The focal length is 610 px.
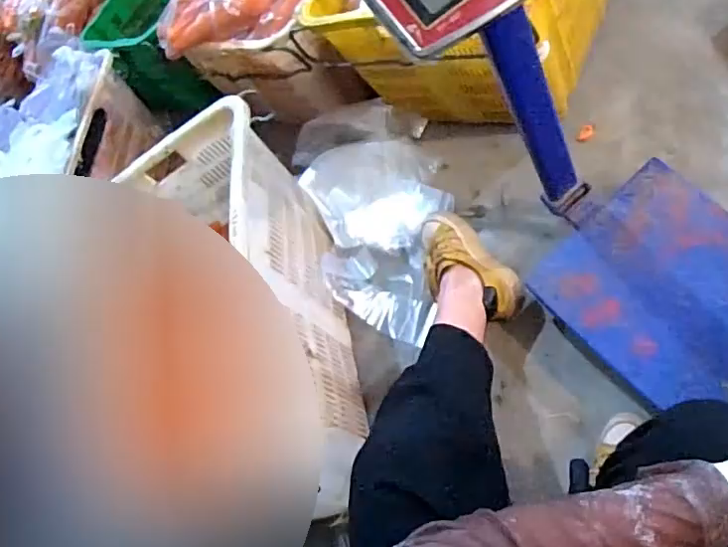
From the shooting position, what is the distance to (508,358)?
0.94m

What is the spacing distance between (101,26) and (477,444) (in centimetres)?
163.3

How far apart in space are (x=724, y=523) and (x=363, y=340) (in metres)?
0.78

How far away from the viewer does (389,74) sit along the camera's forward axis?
3.485ft

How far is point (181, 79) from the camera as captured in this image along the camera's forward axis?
1559 millimetres

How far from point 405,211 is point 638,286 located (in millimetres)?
454

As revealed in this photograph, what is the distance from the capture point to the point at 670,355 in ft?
2.48

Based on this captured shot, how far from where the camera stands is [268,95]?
1.36m

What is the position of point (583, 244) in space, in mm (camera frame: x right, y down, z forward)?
(330, -44, 876)

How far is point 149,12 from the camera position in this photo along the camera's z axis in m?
1.75

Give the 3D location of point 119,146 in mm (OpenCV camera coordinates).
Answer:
(-643, -295, 1445)

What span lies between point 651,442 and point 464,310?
46.8 cm

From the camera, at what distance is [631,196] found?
2.806 feet

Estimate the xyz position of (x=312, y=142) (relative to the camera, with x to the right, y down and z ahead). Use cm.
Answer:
(-11.6, -26.2, 124.9)

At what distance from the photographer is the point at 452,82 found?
100.7 centimetres

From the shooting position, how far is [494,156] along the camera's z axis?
116.9 centimetres

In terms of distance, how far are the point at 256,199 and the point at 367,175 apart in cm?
27.2
